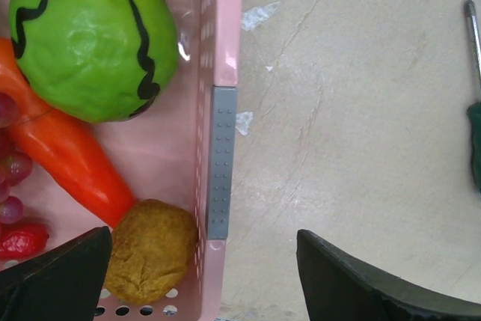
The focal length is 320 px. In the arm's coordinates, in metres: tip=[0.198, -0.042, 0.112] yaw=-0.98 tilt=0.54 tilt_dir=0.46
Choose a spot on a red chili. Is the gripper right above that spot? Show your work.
Red chili: at (22, 242)
Going straight down, the gripper lands at: (200, 206)
Offset right in the picture ≈ -0.126 m
Offset up in the picture ≈ -0.043 m
Picture right, in the arm's axes = (cos(yaw), sin(yaw)) = (cos(-0.98), sin(-0.98)) = (0.557, -0.830)
Picture up, in the arm's axes = (-sin(yaw), cos(yaw)) = (0.830, 0.557)
Move = offset right × picture right + offset up × picture up = -0.126 × (0.557, -0.830) + (-0.043) × (0.830, 0.557) = (-0.106, 0.081) m
Goal = tip + move = (0.198, -0.042) + (-0.106, 0.081) = (0.092, 0.039) m
Length of the move = √((-0.106)² + 0.081²) = 0.133 m
Lined up (within 0.02 m)? 0.133 ≥ 0.02, so no
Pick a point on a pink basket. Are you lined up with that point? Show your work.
Pink basket: at (169, 147)
Going straight down, the gripper lands at: (200, 206)
Offset right in the picture ≈ -0.021 m
Offset up in the picture ≈ 0.020 m
Picture right, in the arm's axes = (cos(yaw), sin(yaw)) = (cos(-0.98), sin(-0.98)) = (0.557, -0.830)
Picture up, in the arm's axes = (-sin(yaw), cos(yaw)) = (0.830, 0.557)
Move = offset right × picture right + offset up × picture up = -0.021 × (0.557, -0.830) + 0.020 × (0.830, 0.557) = (0.005, 0.029) m
Goal = tip + move = (0.198, -0.042) + (0.005, 0.029) = (0.203, -0.013) m
Length of the move = √(0.005² + 0.029²) = 0.029 m
Lined up (within 0.02 m)? 0.029 ≥ 0.02, so no
